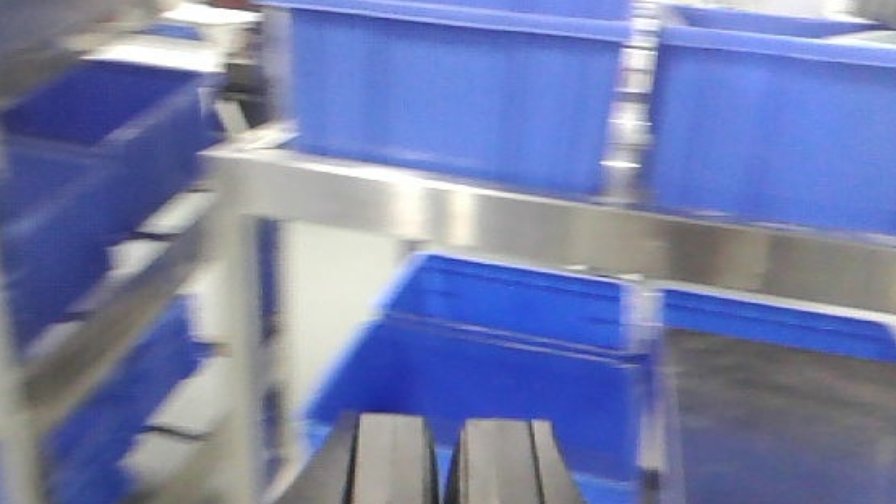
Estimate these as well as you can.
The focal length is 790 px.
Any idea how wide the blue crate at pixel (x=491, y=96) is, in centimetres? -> approximately 14.1 cm
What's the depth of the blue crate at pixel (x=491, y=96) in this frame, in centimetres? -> approximately 71.9 cm
